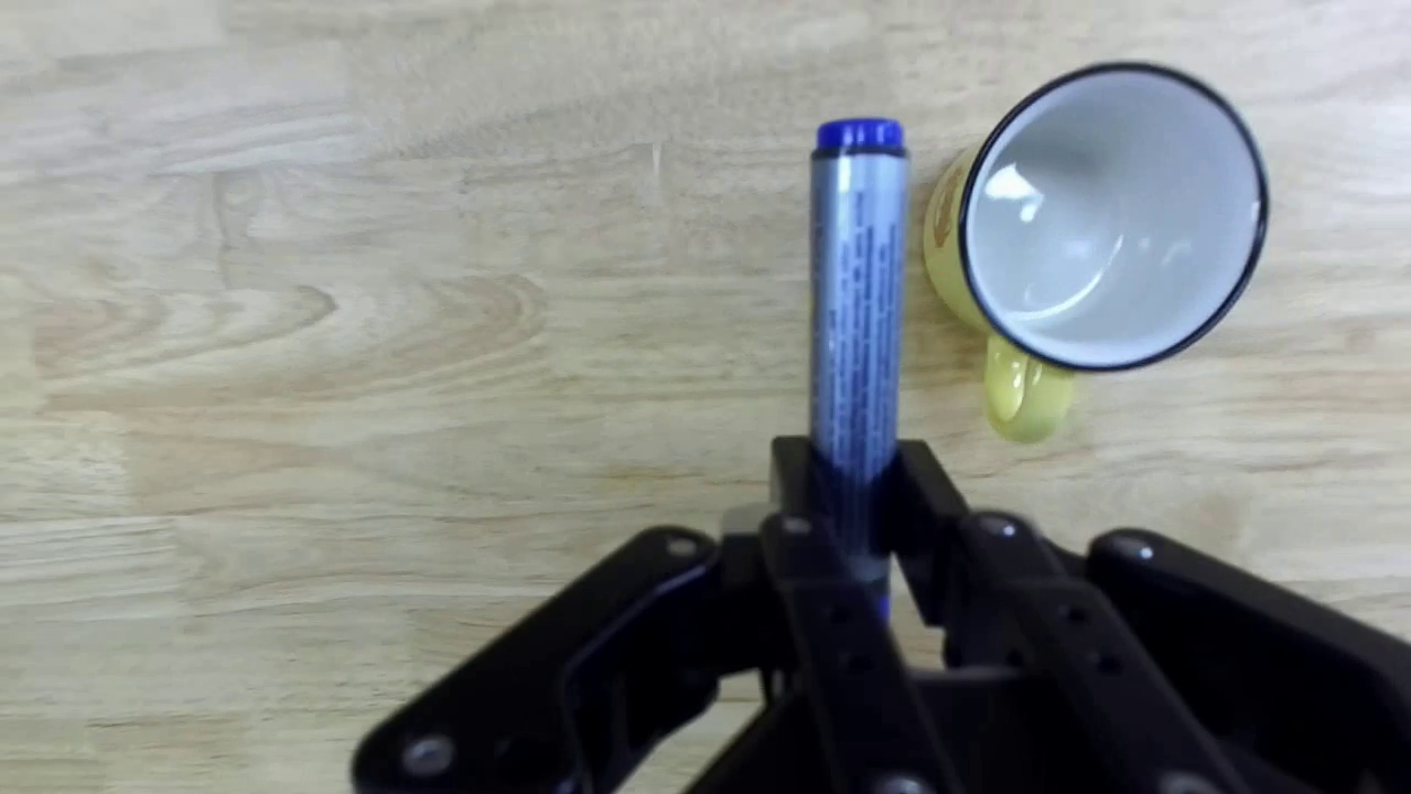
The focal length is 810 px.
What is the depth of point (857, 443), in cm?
15.7
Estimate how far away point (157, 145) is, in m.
0.35
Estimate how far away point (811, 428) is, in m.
0.16
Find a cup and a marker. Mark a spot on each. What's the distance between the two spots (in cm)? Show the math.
Cup: pixel (1099, 211), depth ≈ 32.5 cm
Marker: pixel (860, 156), depth ≈ 14.5 cm
Offset across the image ≈ 13.3 cm
Depth offset = 32.5 - 14.5 = 18.0 cm
Distance = sqrt(offset across the image^2 + depth offset^2) = sqrt(13.3^2 + 18.0^2) = 22.4 cm
